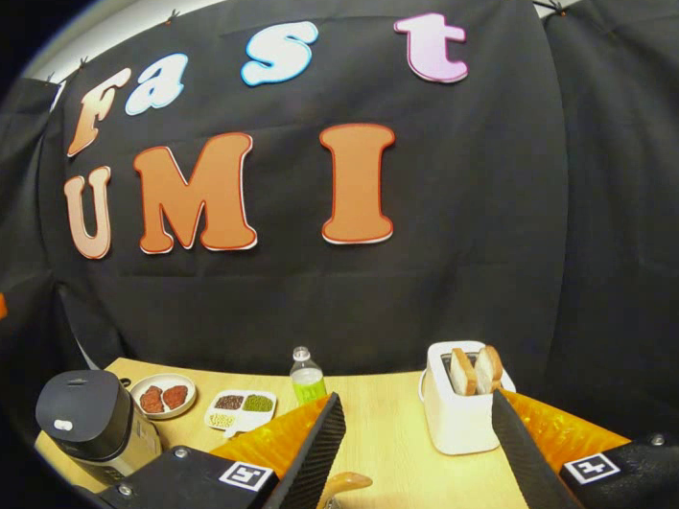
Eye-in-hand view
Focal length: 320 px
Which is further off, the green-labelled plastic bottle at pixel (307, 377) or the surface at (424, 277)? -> the surface at (424, 277)
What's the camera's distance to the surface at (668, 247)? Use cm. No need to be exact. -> 34 centimetres
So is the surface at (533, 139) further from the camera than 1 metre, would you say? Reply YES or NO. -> NO
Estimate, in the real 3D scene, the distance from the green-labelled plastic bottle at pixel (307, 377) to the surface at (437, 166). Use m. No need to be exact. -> 0.59 metres
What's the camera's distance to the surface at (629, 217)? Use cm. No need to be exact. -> 44 centimetres
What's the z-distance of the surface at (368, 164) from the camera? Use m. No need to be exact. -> 0.68 metres
